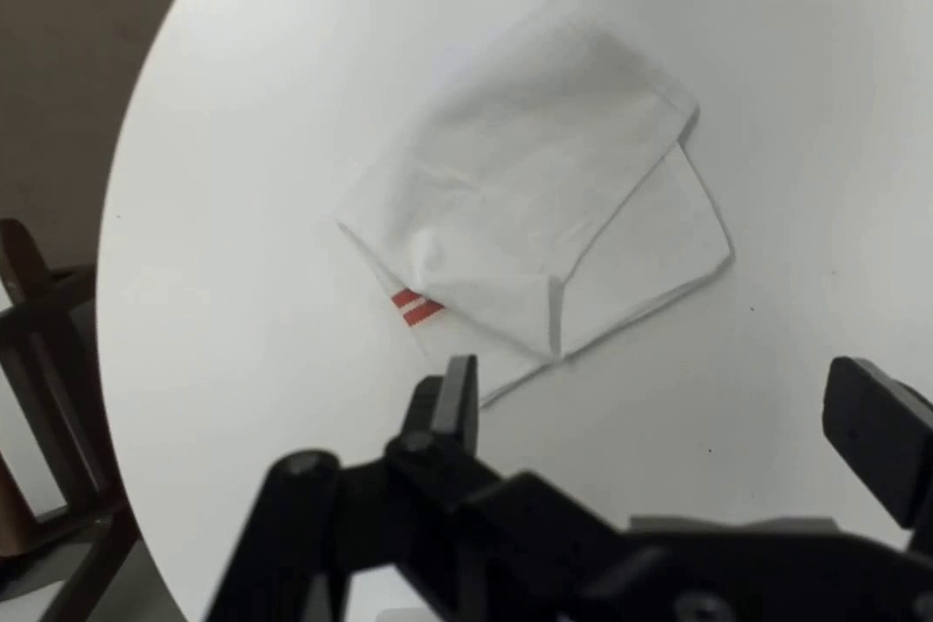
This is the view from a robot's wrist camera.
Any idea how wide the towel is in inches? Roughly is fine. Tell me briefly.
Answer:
Somewhere near 9 inches.
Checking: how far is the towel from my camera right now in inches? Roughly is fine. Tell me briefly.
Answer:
It's 16 inches away.
